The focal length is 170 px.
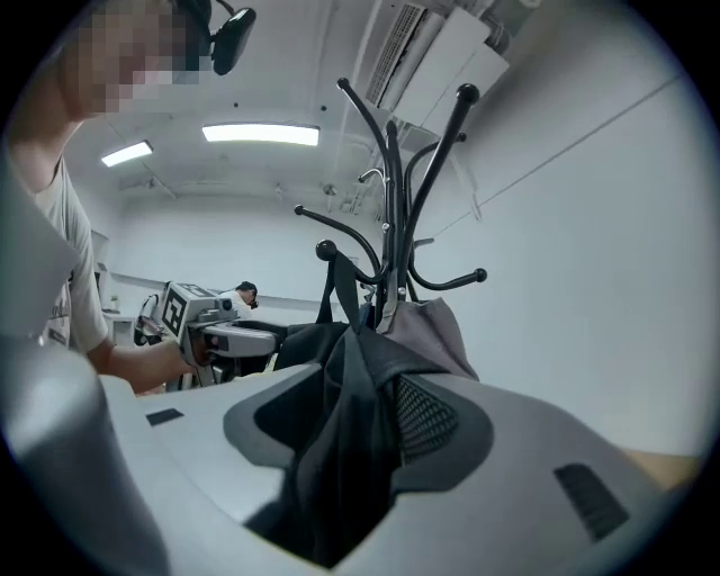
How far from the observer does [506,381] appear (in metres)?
0.78

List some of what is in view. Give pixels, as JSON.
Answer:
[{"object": "grey bag", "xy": [432, 321]}, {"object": "pack", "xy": [343, 438]}]

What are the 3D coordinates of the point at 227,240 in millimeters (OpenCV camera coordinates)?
(-2153, -709, 2313)

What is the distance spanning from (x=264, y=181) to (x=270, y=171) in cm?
24.7

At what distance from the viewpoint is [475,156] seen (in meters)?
1.07

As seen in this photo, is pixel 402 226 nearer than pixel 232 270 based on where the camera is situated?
Yes

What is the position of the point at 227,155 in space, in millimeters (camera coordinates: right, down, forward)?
(-1901, -1837, 1718)

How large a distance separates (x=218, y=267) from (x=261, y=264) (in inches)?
28.29

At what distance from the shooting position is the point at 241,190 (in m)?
2.37

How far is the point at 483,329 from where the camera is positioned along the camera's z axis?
1.03 meters

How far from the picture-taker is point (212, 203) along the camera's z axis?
229.1cm

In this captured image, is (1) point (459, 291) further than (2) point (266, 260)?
No

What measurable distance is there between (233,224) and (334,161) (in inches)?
75.79

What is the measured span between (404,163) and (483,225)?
1.50m

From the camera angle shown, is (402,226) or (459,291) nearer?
(402,226)

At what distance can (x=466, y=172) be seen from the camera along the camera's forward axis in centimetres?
119.5

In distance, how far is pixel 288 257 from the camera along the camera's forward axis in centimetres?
256.3

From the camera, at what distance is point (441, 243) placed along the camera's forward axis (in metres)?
1.55
